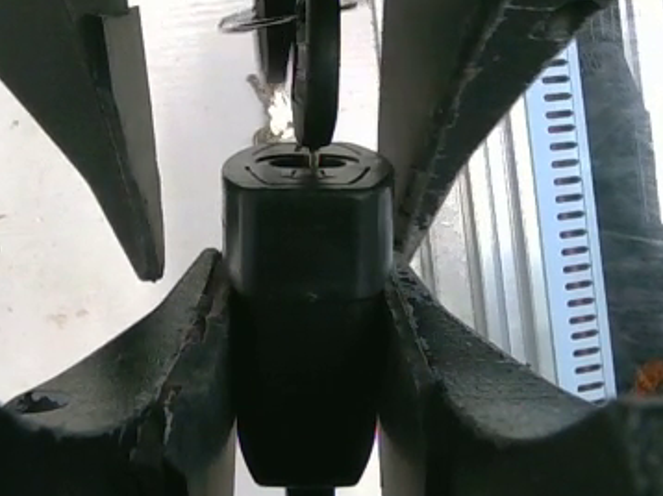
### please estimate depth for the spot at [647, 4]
18 in

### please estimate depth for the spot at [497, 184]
18 in

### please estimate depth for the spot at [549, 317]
18 in

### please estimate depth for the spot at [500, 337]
18 in

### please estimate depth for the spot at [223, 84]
17 in

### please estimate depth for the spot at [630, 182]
18 in

